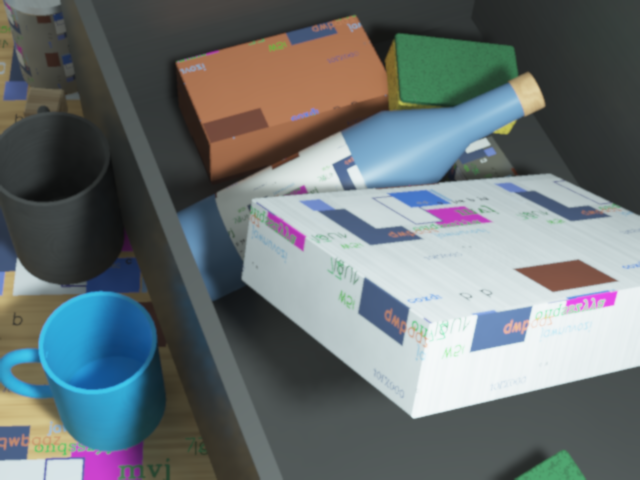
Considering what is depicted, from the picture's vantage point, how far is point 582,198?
0.859m

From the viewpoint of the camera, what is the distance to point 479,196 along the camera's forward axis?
0.827 m

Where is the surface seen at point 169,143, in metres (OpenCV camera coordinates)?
(-0.135, -0.086, 1.015)

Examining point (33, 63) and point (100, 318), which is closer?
point (100, 318)

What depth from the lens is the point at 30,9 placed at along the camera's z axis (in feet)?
3.133

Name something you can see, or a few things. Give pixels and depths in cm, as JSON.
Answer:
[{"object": "mug", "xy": [54, 173], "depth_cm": 94.9}, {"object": "sponge", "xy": [445, 72], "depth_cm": 95.2}]

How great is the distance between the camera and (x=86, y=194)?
33.44 inches

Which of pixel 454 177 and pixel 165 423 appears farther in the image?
pixel 454 177

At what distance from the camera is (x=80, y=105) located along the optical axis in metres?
1.040

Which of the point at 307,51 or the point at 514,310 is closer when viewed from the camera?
the point at 514,310

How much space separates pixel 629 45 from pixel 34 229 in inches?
18.72

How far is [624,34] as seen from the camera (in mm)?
867

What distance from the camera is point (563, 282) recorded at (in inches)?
27.26

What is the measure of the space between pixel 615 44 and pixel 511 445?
0.321 metres

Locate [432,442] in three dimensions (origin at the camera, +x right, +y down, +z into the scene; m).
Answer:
(0.086, 0.154, 0.863)

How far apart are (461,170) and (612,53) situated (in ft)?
0.523

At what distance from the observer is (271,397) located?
879mm

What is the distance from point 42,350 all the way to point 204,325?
17.9cm
